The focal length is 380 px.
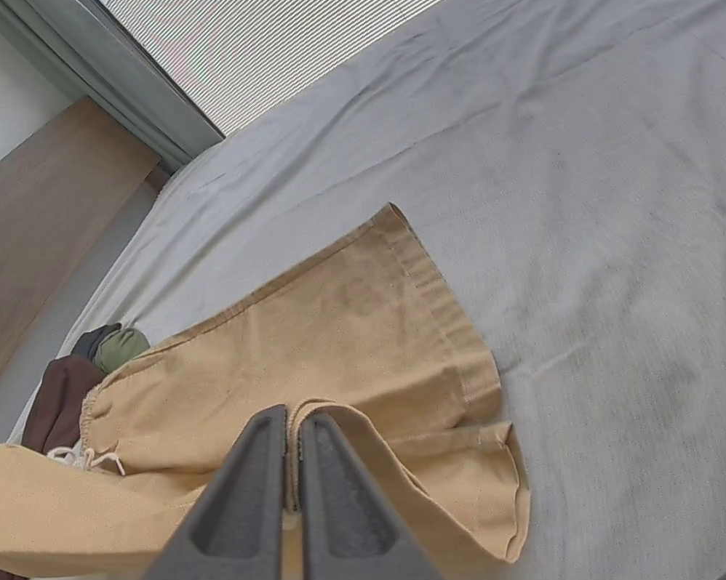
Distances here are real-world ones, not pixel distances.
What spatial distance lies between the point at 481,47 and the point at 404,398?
1.762ft

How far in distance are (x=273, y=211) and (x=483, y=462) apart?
467 mm

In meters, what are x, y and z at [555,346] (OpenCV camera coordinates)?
(0.118, 0.037, 0.227)

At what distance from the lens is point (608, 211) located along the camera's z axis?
0.824 feet

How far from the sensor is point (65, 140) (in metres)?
0.93

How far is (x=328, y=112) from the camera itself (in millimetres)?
717

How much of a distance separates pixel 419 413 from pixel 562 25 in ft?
1.68

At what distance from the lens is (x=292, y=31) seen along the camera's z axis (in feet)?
3.22

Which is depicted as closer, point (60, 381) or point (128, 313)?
point (60, 381)

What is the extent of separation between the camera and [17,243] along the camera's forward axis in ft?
2.50

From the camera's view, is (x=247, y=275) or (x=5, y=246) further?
(x=5, y=246)

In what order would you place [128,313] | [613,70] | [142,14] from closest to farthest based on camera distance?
[613,70]
[128,313]
[142,14]

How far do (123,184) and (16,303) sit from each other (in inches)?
21.99

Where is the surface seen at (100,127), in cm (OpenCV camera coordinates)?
(-93.8, -56.0, 105.4)

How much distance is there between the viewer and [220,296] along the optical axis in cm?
50.4

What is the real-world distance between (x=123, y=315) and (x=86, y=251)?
1.580 ft

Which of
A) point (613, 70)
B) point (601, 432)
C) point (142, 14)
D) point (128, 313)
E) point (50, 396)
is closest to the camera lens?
point (601, 432)

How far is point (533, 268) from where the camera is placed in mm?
266

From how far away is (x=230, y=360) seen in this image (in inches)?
15.43

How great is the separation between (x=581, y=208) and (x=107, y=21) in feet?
4.79

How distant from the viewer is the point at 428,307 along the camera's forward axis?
0.29m

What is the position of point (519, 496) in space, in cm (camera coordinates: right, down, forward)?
(8.4, 10.9, 18.8)

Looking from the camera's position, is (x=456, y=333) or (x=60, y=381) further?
(x=60, y=381)
